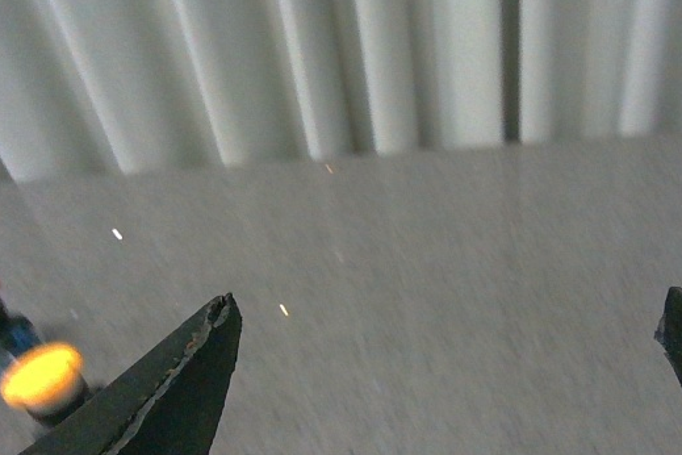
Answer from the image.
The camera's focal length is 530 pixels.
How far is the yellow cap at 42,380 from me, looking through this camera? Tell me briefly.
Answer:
In this image, the depth of the yellow cap at 42,380 is roughly 0.283 m.
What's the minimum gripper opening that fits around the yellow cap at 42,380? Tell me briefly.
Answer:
The width of the yellow cap at 42,380 is 0.043 m.
